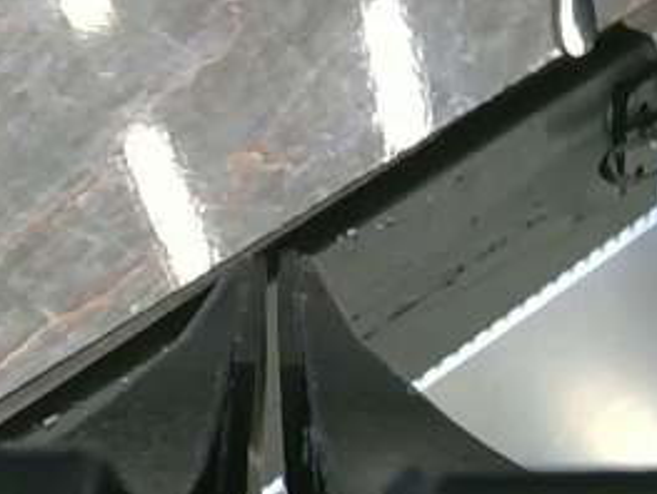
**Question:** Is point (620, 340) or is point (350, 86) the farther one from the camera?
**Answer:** point (620, 340)

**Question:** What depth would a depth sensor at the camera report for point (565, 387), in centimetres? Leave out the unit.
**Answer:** 58.2

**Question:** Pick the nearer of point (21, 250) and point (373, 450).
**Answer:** point (373, 450)

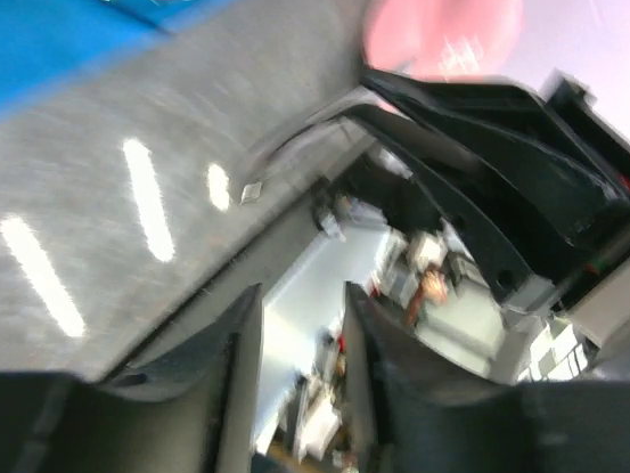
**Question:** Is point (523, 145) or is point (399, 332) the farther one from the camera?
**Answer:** point (523, 145)

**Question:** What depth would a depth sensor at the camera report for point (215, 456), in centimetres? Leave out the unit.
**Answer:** 7.0

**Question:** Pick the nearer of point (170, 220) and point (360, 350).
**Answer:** point (360, 350)

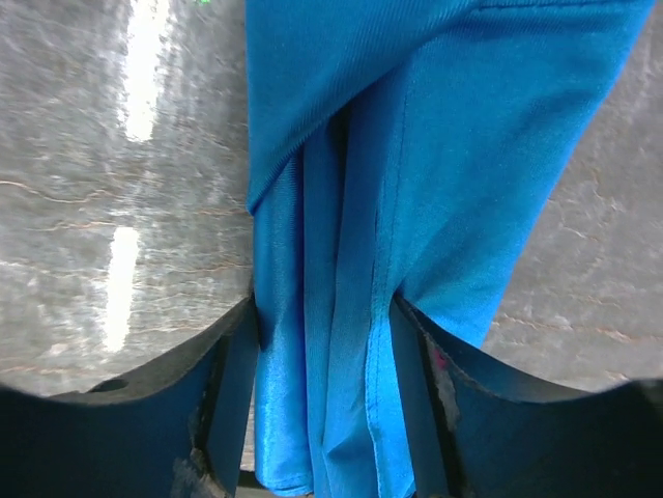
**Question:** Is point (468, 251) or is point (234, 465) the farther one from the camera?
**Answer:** point (468, 251)

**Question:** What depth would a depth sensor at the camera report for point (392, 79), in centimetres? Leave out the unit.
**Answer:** 10.2

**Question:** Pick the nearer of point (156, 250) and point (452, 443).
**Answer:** point (452, 443)

